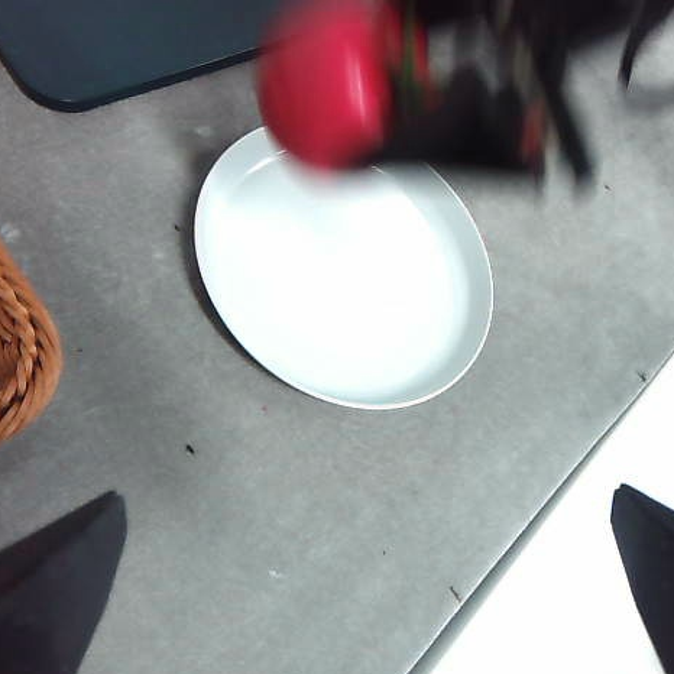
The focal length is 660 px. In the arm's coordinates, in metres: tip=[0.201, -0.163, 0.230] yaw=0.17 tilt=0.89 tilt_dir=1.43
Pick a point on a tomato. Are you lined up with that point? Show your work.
Tomato: at (327, 80)
Where the gripper would land if lowered straight down: (205, 615)
Gap right in the picture ≈ -0.005 m (as if seen from straight overhead; perspective puts the point's pixel right of the landing spot)
Gap up in the picture ≈ 0.143 m
Picture right, in the arm's axes = (cos(yaw), sin(yaw)) = (cos(0.17), sin(0.17)) = (0.986, 0.169)
Picture up, in the arm's axes = (-sin(yaw), cos(yaw)) = (-0.169, 0.986)
Move = gap right × picture right + gap up × picture up = -0.005 × (0.986, 0.169) + 0.143 × (-0.169, 0.986) = (-0.029, 0.140) m
New position = tip + move = (0.201, -0.163) + (-0.029, 0.140) = (0.172, -0.023) m
Length of the move = √((-0.029)² + 0.140²) = 0.143 m
Lined up (within 0.02 m)? 0.143 ≥ 0.02, so no
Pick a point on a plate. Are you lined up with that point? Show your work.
Plate: at (331, 333)
Where the gripper would land if lowered straight down: (205, 615)
Gap right in the picture ≈ 0.052 m
Gap up in the picture ≈ 0.150 m
Picture right, in the arm's axes = (cos(yaw), sin(yaw)) = (cos(0.17), sin(0.17)) = (0.986, 0.169)
Picture up, in the arm's axes = (-sin(yaw), cos(yaw)) = (-0.169, 0.986)
Move = gap right × picture right + gap up × picture up = 0.052 × (0.986, 0.169) + 0.150 × (-0.169, 0.986) = (0.026, 0.157) m
New position = tip + move = (0.201, -0.163) + (0.026, 0.157) = (0.227, -0.006) m
Length of the move = √(0.026² + 0.157²) = 0.159 m
Lined up (within 0.02 m)? 0.159 ≥ 0.02, so no
